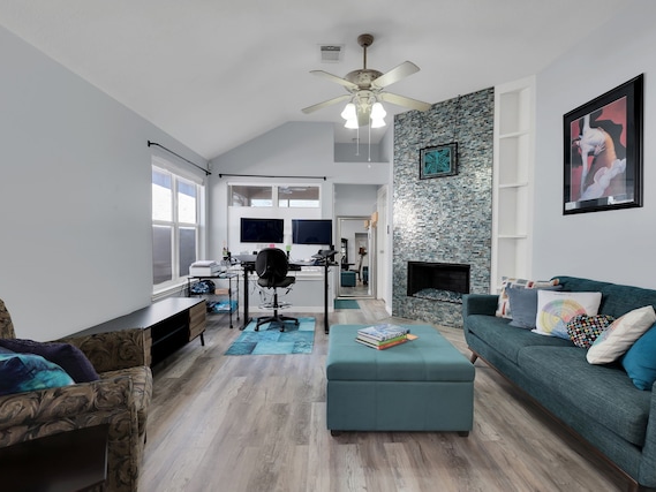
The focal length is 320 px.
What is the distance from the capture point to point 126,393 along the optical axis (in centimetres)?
123

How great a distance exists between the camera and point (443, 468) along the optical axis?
1641 mm

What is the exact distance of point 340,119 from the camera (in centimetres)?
497

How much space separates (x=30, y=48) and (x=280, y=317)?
11.2 feet

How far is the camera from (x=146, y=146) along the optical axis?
11.1 feet

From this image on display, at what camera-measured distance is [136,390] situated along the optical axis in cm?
160

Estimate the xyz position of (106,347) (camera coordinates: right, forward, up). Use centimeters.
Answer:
(-129, 192, -59)

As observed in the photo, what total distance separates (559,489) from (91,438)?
1.99m

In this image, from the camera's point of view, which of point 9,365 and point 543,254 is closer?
point 9,365

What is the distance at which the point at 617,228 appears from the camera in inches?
93.1

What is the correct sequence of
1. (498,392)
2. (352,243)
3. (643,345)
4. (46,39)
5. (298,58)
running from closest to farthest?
(643,345) < (46,39) < (498,392) < (298,58) < (352,243)

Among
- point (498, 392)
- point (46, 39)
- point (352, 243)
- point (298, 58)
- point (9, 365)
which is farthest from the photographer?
point (352, 243)

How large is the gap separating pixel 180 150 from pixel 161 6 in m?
2.22

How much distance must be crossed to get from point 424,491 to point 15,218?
2.68 meters

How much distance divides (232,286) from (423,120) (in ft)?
12.3

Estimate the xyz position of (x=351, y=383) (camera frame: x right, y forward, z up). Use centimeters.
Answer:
(14, 188, -81)

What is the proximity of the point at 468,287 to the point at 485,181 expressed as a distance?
1.36 meters

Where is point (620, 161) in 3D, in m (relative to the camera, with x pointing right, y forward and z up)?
(2.21, 2.34, 0.64)

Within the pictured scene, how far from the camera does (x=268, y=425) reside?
6.70ft

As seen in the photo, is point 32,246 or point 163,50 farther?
point 163,50

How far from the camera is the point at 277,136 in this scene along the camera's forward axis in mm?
5204

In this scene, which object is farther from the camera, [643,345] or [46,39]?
[46,39]

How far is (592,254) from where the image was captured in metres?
2.61
